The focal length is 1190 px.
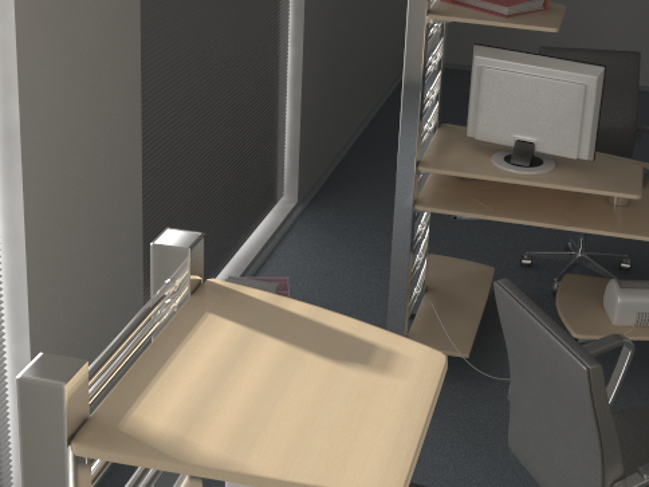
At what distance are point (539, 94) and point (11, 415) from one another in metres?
2.14

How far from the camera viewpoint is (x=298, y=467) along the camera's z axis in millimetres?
1677

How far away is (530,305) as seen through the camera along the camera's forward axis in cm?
308

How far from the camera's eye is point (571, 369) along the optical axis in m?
2.88

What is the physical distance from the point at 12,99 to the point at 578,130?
2101mm

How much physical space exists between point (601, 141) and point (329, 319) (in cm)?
380

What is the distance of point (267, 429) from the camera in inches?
69.2

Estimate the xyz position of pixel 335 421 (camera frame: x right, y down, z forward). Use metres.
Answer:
(0.02, 0.26, 1.78)

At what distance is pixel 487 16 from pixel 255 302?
7.79 ft

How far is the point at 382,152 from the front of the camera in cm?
717

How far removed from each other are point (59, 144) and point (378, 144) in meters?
3.96

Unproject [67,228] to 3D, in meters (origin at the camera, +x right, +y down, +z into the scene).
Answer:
(-0.76, -0.05, 3.64)

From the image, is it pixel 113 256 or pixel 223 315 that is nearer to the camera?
pixel 223 315

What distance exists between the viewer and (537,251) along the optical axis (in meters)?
5.92

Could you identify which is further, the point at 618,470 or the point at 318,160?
the point at 318,160

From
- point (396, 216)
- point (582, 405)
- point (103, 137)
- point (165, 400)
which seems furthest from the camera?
point (396, 216)

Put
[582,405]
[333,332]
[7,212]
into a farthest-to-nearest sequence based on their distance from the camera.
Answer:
[7,212] > [582,405] > [333,332]

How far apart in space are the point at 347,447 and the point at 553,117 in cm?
289

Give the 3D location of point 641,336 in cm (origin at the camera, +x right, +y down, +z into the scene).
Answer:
(123, 36, 456)

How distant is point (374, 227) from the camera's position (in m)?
6.13

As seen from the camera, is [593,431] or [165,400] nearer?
[165,400]

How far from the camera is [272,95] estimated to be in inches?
228

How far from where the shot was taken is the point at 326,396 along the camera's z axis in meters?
1.84
